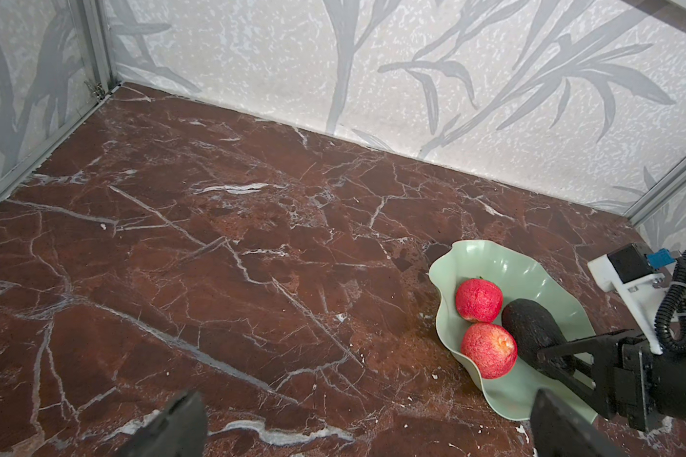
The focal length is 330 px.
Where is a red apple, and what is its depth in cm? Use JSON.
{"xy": [488, 344], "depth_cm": 36.2}
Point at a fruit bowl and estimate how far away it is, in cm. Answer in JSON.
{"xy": [478, 258], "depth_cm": 45.6}
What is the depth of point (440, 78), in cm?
61.3
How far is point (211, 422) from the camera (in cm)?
27.9
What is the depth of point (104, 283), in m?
0.324
